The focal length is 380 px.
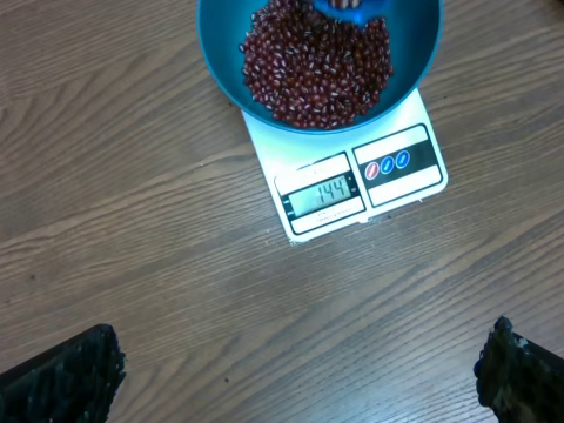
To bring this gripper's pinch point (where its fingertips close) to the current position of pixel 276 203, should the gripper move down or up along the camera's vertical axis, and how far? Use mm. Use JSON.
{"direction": "up", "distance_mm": 41}

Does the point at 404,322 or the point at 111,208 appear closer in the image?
the point at 404,322

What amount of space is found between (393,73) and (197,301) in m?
0.264

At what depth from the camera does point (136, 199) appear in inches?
14.56

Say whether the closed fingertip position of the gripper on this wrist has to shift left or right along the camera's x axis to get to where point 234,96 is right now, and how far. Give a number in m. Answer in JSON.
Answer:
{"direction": "left", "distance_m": 0.038}

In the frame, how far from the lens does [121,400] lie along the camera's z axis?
363 millimetres

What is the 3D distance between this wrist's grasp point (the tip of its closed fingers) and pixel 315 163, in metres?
0.253

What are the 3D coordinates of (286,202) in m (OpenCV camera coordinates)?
(0.004, -0.008, 0.339)

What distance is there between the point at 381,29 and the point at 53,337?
0.405 m

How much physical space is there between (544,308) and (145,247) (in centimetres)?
37.5

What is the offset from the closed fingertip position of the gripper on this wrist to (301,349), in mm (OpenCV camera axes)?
(13, 93, 255)

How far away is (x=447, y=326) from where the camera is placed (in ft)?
1.113

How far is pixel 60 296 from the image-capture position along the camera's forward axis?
0.372 m

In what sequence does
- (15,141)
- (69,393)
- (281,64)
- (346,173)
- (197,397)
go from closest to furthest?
(69,393) < (281,64) < (346,173) < (197,397) < (15,141)

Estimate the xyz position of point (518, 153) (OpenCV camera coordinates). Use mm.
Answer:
(221, -54, 339)

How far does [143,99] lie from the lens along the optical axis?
374 millimetres

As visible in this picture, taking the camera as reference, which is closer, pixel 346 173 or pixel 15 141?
pixel 346 173

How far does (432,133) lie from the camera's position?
12.97 inches

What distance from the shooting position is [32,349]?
37.2cm

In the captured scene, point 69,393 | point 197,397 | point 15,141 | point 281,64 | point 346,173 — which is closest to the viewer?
point 69,393

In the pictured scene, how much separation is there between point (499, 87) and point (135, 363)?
42.8 centimetres

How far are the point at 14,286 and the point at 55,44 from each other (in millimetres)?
236

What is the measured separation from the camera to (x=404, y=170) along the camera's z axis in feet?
1.087

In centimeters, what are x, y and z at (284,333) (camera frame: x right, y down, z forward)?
(0.3, 11.2, 35.2)

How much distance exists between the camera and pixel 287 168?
33.8cm

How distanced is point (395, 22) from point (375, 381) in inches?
12.30
